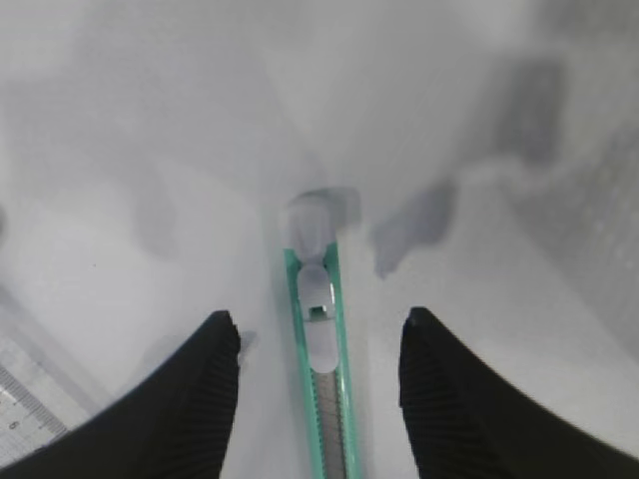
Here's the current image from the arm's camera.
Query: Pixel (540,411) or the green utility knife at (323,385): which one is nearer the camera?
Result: pixel (540,411)
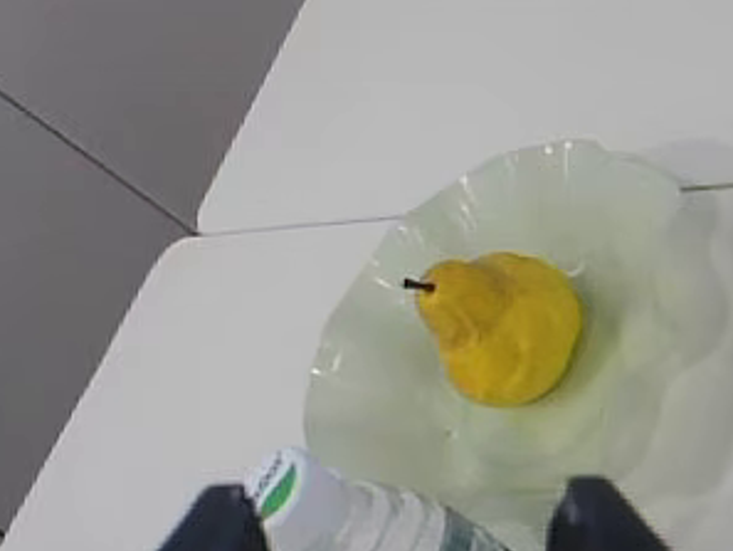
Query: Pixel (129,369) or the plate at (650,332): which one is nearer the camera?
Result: the plate at (650,332)
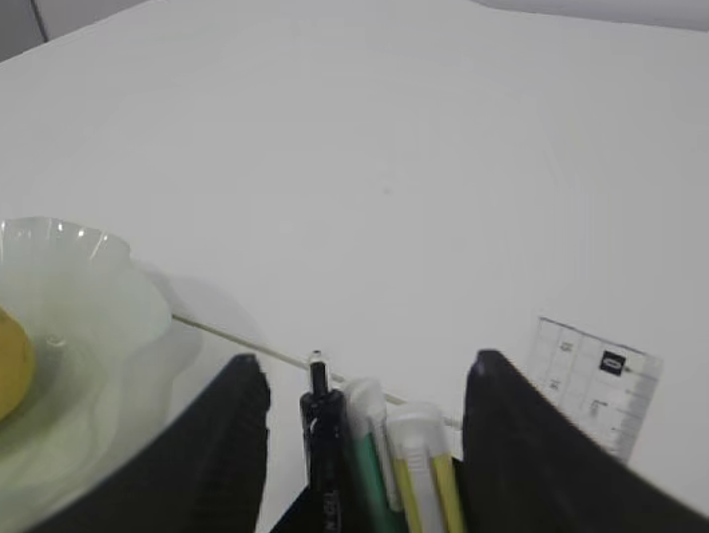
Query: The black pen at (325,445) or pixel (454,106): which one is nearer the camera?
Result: the black pen at (325,445)
